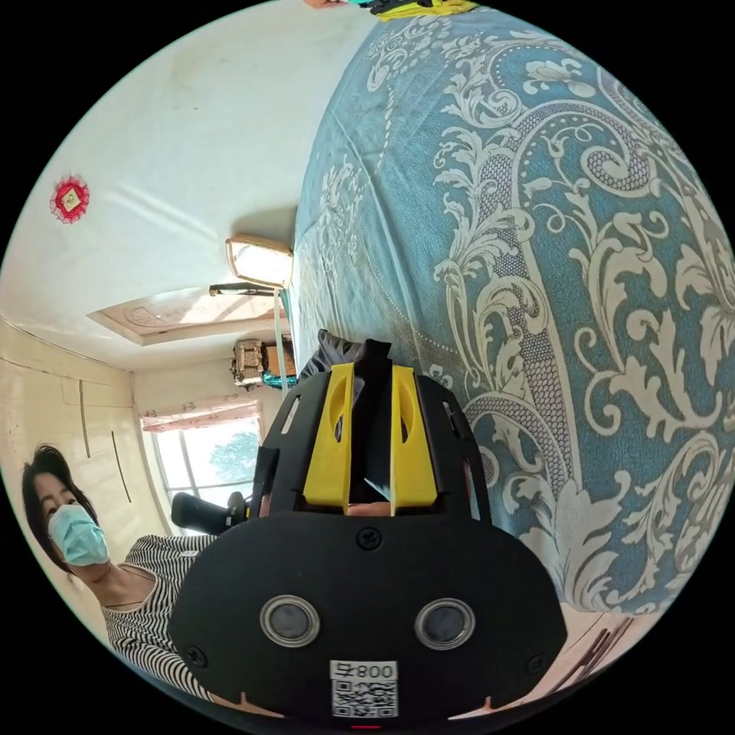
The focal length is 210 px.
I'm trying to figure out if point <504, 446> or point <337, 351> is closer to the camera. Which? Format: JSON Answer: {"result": "point <504, 446>"}
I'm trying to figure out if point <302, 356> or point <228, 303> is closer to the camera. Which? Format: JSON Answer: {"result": "point <302, 356>"}
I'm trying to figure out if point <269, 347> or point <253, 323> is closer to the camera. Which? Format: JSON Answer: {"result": "point <253, 323>"}
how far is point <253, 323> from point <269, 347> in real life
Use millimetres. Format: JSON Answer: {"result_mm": 556}
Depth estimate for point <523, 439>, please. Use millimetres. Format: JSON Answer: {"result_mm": 118}
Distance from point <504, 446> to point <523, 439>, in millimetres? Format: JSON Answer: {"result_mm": 18}
